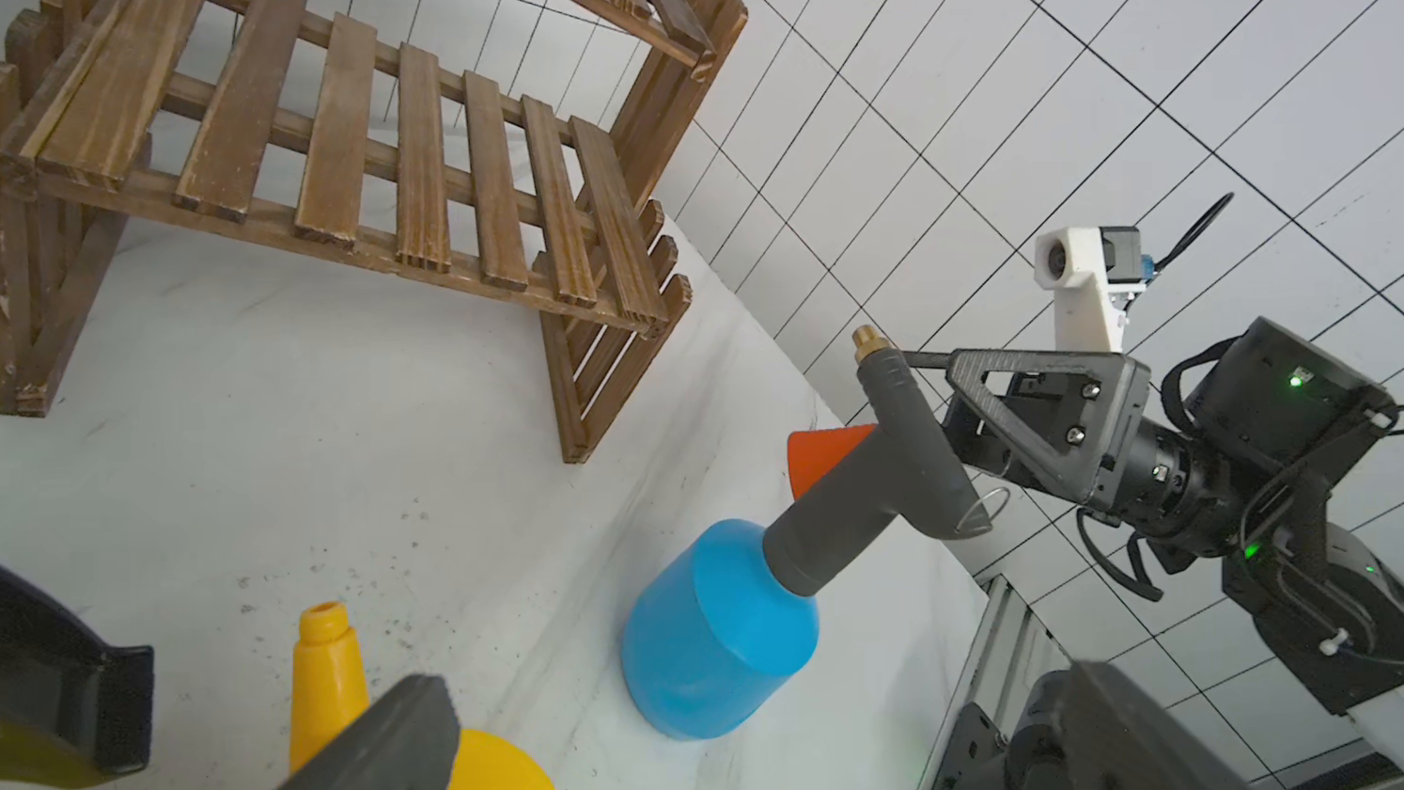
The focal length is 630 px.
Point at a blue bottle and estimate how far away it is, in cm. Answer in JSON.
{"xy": [723, 633], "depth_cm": 33.5}
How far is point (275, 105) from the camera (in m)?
0.31
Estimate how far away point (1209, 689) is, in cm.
61.1
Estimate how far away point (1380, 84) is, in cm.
48.2
